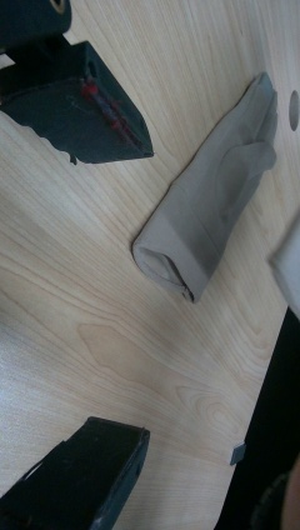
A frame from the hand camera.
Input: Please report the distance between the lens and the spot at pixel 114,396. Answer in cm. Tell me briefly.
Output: Somewhere near 17.8 centimeters.
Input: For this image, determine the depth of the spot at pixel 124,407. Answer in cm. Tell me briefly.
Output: 18.7 centimeters from the camera.
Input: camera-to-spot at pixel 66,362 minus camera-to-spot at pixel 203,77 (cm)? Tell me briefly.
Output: I'd say -6.0 centimeters.
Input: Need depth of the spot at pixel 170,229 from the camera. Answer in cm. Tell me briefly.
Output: Looks like 19.7 centimeters.
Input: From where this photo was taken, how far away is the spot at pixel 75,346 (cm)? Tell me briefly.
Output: Somewhere near 15.0 centimeters.
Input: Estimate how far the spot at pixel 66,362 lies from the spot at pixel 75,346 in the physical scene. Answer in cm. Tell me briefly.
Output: About 0.9 centimeters, straight-line.
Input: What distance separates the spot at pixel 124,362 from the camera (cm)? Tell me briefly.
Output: The depth is 18.1 centimeters.
